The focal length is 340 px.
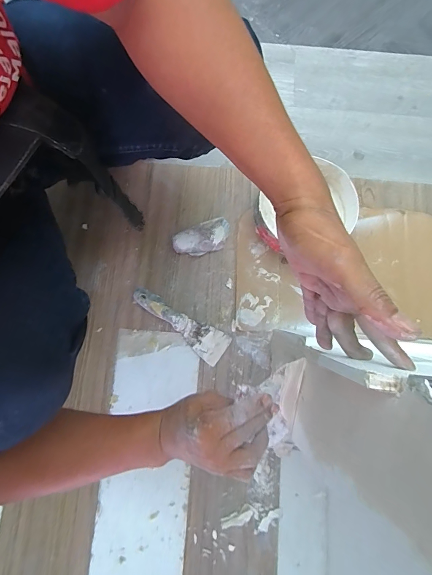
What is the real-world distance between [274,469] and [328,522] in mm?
109

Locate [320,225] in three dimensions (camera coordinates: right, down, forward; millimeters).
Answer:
(75, -47, 245)

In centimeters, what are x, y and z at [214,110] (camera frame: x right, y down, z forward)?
(-0.2, -14.2, 25.0)

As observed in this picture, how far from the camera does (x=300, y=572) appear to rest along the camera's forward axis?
2.040 feet

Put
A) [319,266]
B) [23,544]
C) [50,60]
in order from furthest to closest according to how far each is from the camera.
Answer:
[23,544] > [50,60] > [319,266]

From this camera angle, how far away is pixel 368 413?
0.31 m

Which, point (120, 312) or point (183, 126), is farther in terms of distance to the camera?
point (120, 312)

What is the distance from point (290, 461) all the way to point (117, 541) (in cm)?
31.0

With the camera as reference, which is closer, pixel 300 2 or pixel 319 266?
pixel 319 266

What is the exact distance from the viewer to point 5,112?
0.25 meters

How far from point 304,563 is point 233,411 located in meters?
0.39

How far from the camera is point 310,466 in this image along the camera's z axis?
2.100 feet

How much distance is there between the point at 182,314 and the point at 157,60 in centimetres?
44.5

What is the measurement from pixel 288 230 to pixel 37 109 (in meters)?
0.24

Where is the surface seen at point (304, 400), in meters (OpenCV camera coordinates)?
(0.110, 0.138, 0.460)

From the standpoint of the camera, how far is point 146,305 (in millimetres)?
613

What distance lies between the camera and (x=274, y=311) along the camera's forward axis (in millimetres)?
646

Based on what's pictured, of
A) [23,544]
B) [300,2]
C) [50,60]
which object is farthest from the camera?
[300,2]

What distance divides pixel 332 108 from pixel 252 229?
1.039ft

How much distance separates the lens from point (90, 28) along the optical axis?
0.30m

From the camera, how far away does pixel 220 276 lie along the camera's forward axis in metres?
0.65

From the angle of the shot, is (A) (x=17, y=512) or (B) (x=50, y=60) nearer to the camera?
(B) (x=50, y=60)

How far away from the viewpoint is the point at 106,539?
611 millimetres
